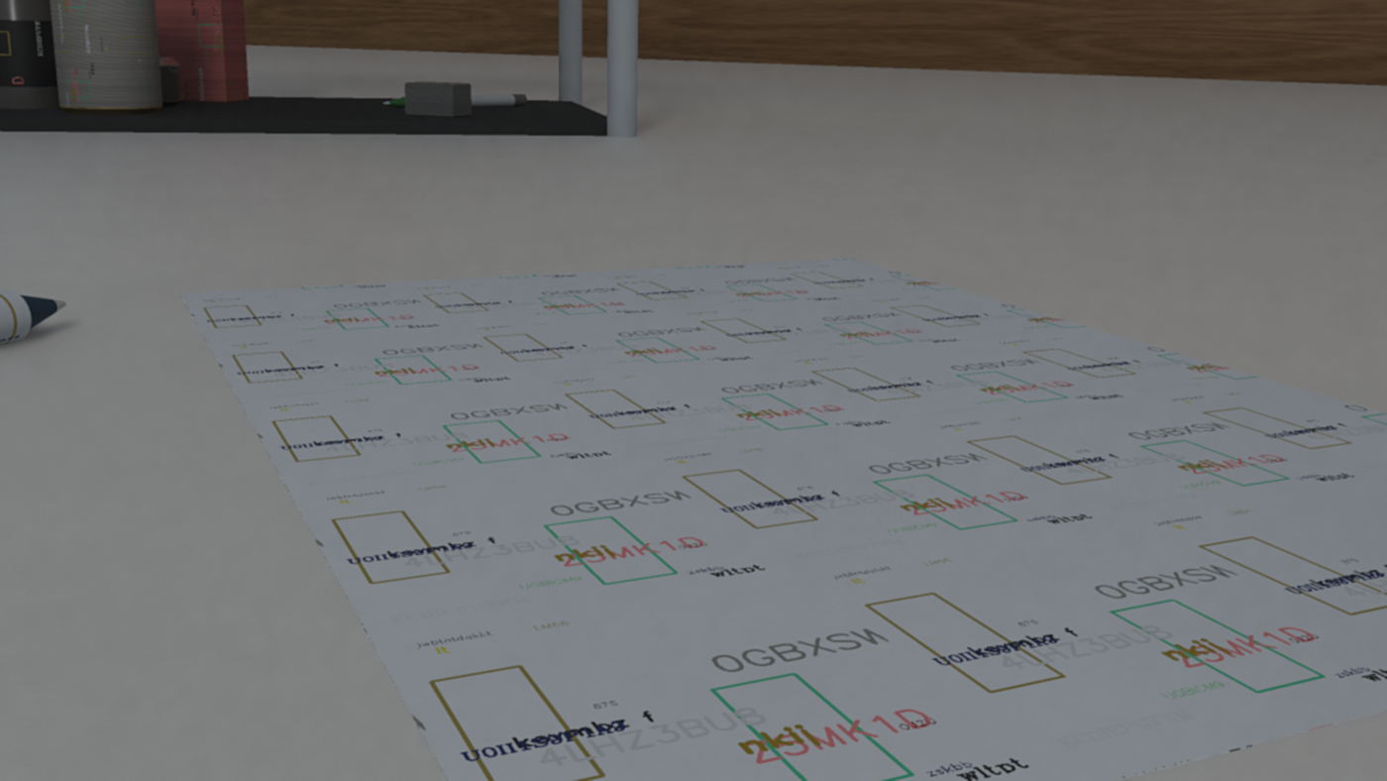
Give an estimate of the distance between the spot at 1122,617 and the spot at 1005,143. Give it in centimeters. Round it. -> 86 centimeters
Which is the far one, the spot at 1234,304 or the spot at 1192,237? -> The spot at 1192,237
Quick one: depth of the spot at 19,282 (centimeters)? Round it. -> 38 centimeters
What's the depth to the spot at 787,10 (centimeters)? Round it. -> 349 centimeters
